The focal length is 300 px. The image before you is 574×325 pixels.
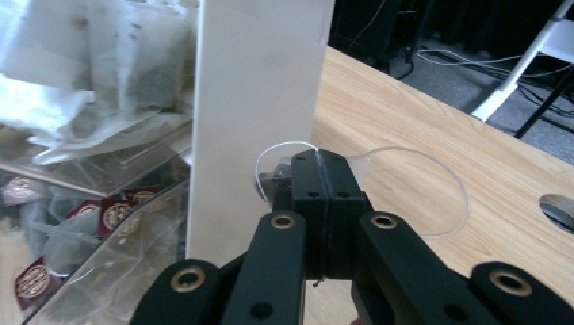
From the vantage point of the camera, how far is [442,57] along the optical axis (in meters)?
1.755

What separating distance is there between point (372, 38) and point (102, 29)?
5.118 feet

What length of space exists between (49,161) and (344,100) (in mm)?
344

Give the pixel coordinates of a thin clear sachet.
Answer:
[413,188]

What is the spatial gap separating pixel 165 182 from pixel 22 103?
74 millimetres

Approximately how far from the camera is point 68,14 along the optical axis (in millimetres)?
80

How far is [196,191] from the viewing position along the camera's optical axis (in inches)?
5.72

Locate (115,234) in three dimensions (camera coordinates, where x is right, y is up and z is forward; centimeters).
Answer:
(-8.3, -3.5, 14.1)

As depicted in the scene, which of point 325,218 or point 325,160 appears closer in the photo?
point 325,218

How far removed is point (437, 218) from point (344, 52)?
149.0 centimetres

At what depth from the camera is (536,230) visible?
0.274m

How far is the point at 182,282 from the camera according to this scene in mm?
58

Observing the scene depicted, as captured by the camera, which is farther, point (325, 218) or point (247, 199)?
point (247, 199)

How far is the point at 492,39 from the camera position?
167.7 centimetres

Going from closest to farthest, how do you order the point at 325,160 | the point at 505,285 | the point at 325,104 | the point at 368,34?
the point at 505,285
the point at 325,160
the point at 325,104
the point at 368,34

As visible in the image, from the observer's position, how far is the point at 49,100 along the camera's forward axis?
0.095 m

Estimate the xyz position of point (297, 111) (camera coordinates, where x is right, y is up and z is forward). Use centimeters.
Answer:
(0.6, 3.1, 18.0)

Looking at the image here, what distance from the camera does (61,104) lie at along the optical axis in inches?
3.71
